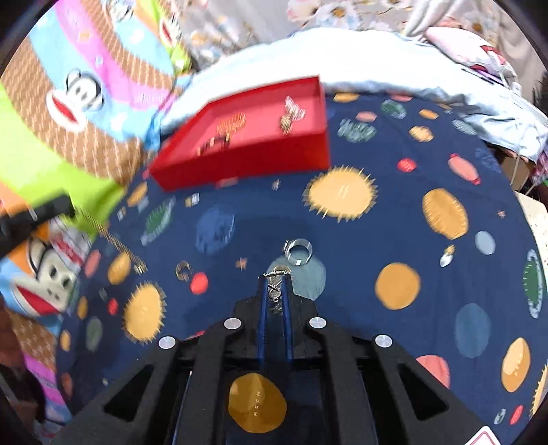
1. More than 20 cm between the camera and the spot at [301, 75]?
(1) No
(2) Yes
(2) Yes
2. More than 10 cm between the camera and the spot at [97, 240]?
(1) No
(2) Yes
(2) Yes
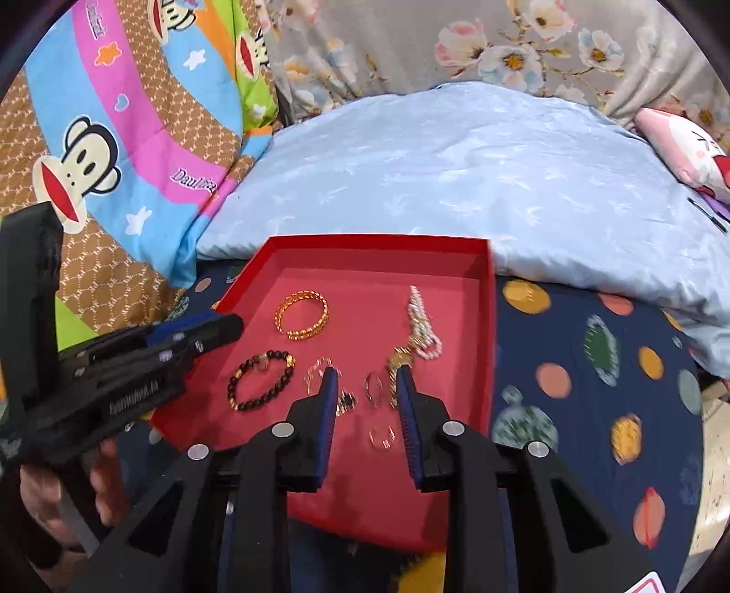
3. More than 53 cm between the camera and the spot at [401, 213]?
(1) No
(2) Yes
(1) No
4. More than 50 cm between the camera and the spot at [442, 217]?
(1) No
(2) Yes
(1) No
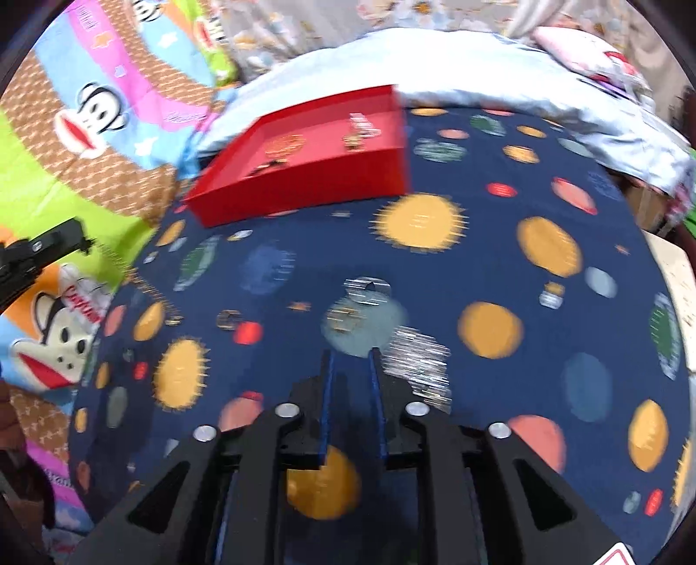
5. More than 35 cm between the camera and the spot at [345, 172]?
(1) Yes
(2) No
(2) No
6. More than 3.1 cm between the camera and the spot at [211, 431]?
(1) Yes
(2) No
(1) Yes
